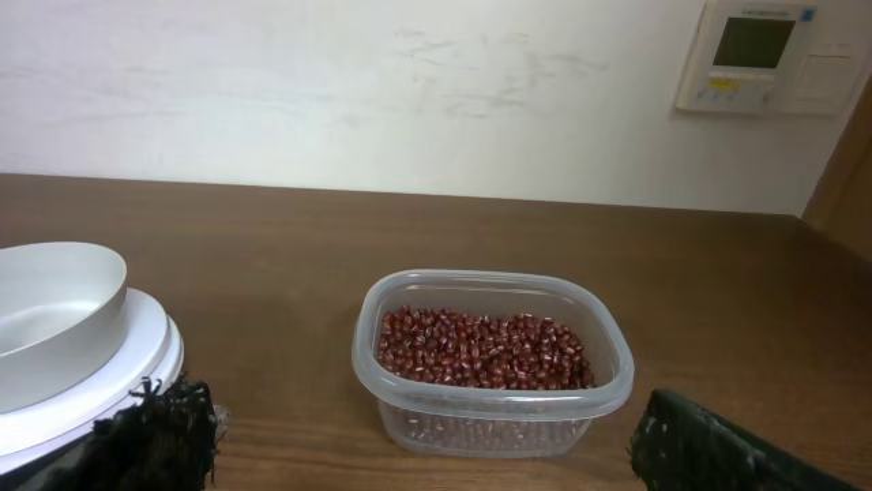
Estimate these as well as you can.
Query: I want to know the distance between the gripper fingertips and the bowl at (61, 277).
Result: 32.8 centimetres, roughly.
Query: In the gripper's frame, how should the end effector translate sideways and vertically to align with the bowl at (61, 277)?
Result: Move the gripper 25.6 centimetres left and 7.4 centimetres down.
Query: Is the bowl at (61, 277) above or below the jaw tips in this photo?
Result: In the photo, the bowl at (61, 277) is above the jaw tips.
